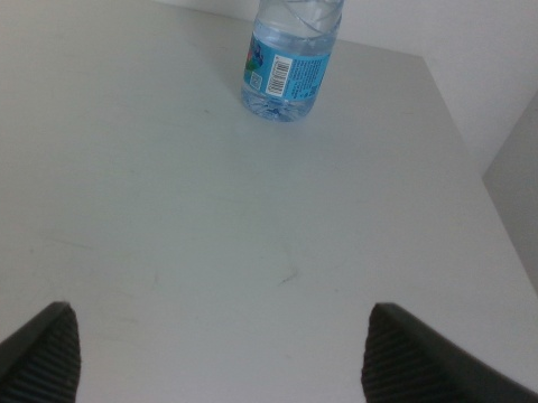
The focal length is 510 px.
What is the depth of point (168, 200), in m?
0.333
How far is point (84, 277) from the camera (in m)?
0.276
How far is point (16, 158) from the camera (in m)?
0.339
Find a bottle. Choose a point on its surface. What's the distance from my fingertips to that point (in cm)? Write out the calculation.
Where the fingertips would meet: at (226, 335), depth ≈ 11.9 cm
Bottle: at (296, 24), depth ≈ 37.7 cm
Forward = object depth - fingertip depth = 37.7 - 11.9 = 25.8 cm
Right of the fingertips ≈ 6.6 cm
Down from the fingertips ≈ -16.2 cm
Total distance = √(forward² + right² + down²) = √(25.8² + 6.6² + (-16.2)²) = 31.2 cm
